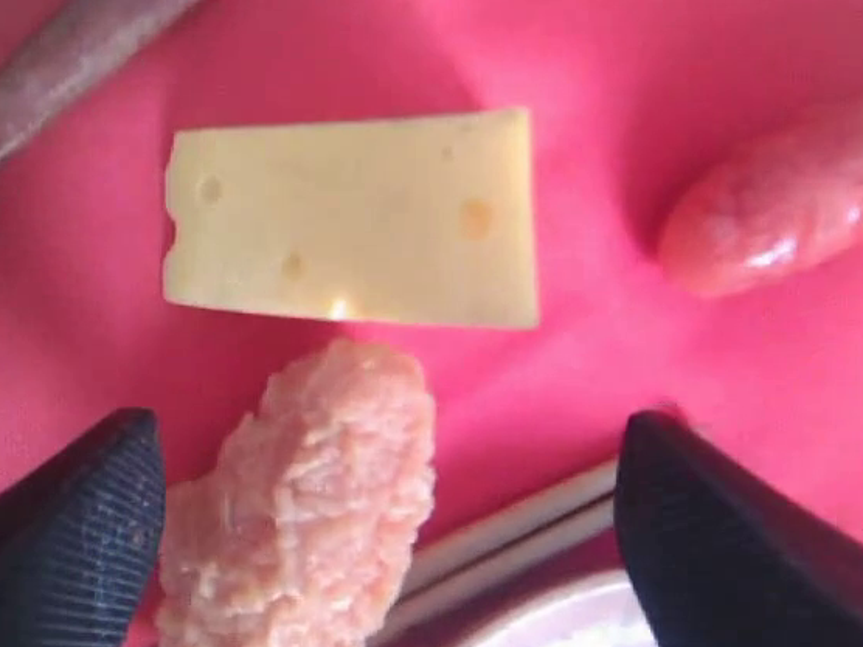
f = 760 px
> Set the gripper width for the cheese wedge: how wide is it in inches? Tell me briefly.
My estimate is 1.2 inches.
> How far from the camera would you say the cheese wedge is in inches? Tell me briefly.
Its depth is about 4.8 inches.
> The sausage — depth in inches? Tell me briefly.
Depth: 5.6 inches.
